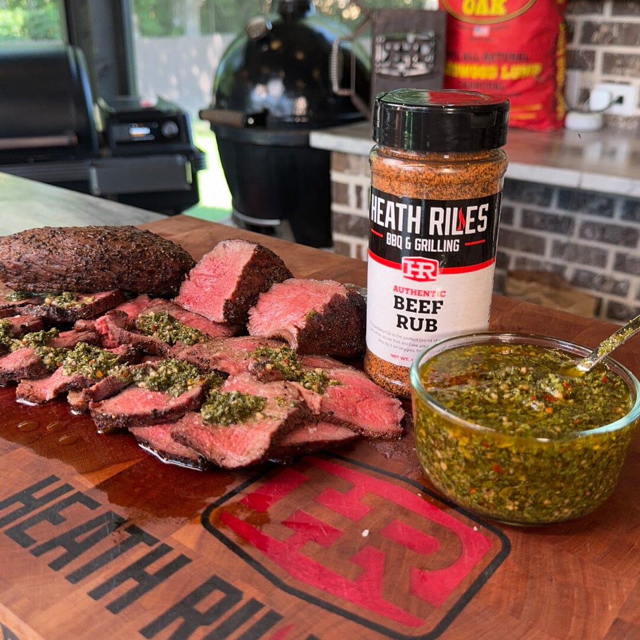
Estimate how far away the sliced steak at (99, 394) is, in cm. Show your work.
Edge pixels: (69, 405), (131, 381)
True size ≈ 3.7 cm
Apparent size = sqrt((131 - 69)^2 + (405 - 381)^2) = 66 px
Focal length ≈ 730 px
Depth = focal length * true size / apparent size = 730 * 3.7 / 66 = 40.9 cm
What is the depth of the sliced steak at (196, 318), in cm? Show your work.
Edge pixels: (149, 305), (239, 335)
True size ≈ 6.1 cm
Apparent size = sqrt((239 - 149)^2 + (335 - 305)^2) = 95 px
Depth = focal length * true size / apparent size = 730 * 6.1 / 95 = 46.9 cm
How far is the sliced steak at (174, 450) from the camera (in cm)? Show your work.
Edge pixels: (128, 428), (209, 466)
True size ≈ 4.5 cm
Apparent size = sqrt((209 - 128)^2 + (466 - 428)^2) = 89 px
Depth = focal length * true size / apparent size = 730 * 4.5 / 89 = 36.9 cm
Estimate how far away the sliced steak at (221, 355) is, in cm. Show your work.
Edge pixels: (173, 353), (284, 344)
True size ≈ 6.4 cm
Apparent size = sqrt((284 - 173)^2 + (353 - 344)^2) = 111 px
Depth = focal length * true size / apparent size = 730 * 6.4 / 111 = 42.1 cm
